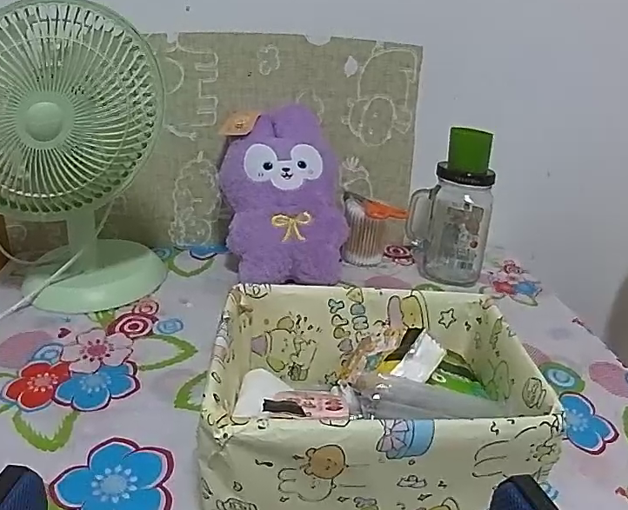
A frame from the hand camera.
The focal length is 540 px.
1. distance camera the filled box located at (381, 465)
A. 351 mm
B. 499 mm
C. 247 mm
C. 247 mm
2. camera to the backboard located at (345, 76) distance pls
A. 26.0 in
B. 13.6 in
A. 26.0 in
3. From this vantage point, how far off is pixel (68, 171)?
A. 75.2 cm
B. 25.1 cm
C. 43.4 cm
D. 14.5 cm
C. 43.4 cm
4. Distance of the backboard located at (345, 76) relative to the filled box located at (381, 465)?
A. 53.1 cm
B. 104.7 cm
A. 53.1 cm
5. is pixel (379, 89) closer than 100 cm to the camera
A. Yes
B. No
A. Yes
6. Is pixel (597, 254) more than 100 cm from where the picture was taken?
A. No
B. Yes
A. No
